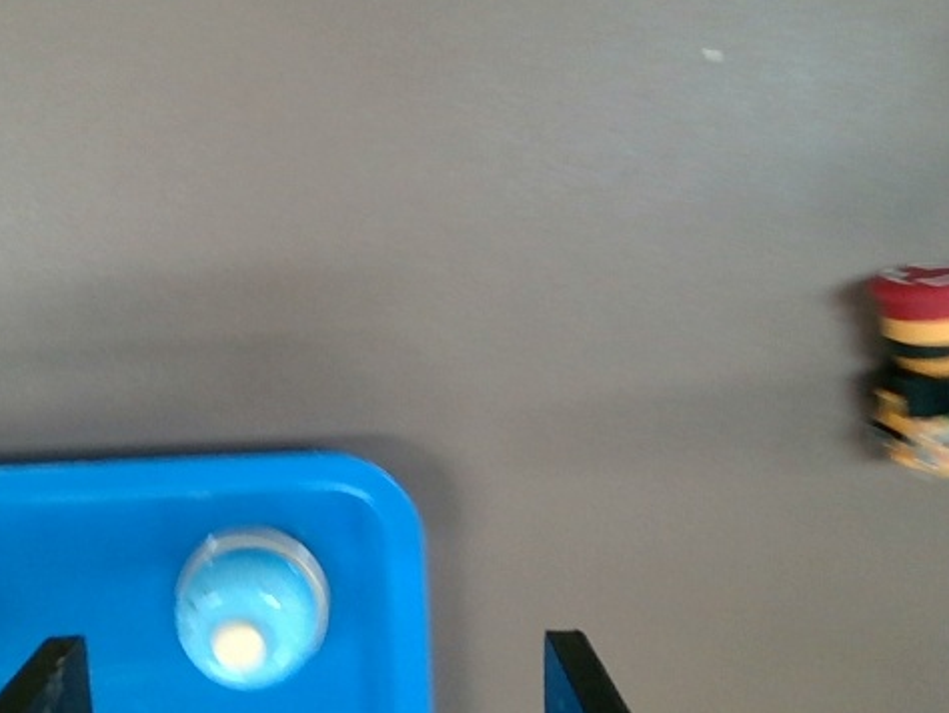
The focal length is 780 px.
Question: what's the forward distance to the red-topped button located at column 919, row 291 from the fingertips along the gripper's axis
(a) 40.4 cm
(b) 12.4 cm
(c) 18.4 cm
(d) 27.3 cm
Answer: b

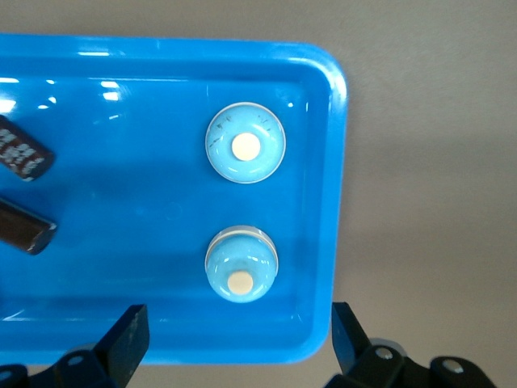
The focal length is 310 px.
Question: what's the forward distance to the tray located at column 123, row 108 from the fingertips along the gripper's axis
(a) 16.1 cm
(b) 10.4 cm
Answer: b

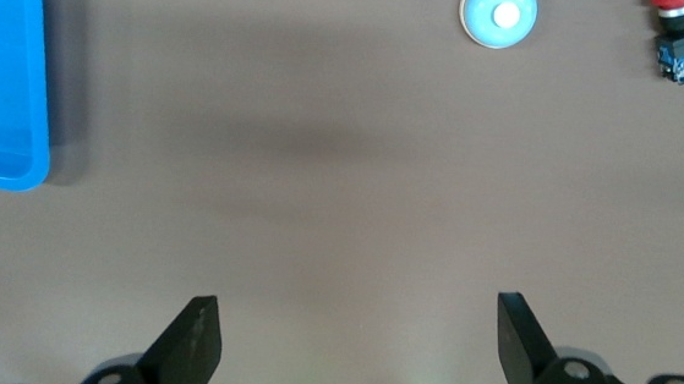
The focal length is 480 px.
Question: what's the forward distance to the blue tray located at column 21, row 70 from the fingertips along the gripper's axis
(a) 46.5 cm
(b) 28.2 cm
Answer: b

